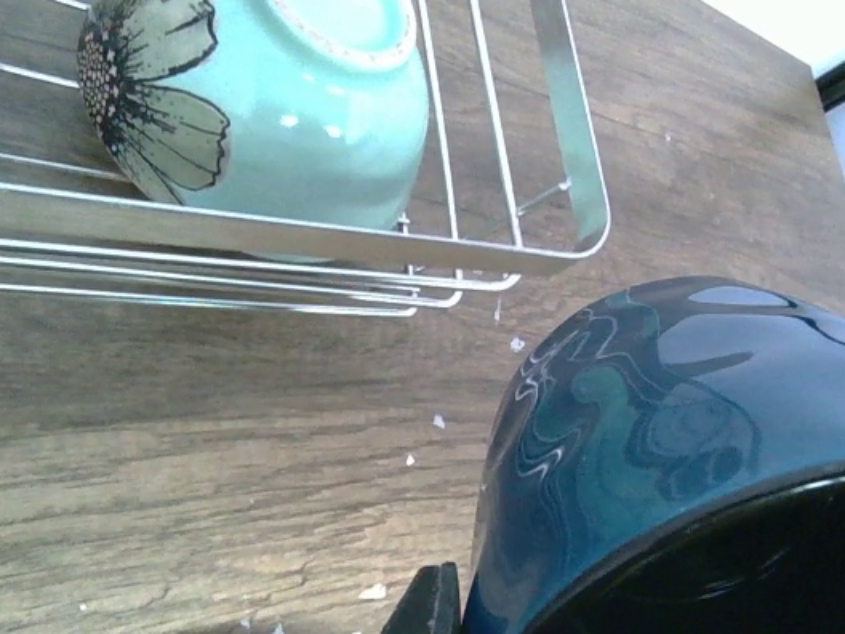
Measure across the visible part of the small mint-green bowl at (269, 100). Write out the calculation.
Actual span ≈ 10.6 cm
Edge pixels: (87, 106), (428, 106)
Span in the image = 428 - 87 = 341 px
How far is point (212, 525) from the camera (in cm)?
20.9
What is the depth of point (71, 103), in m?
0.217
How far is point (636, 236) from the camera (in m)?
0.397
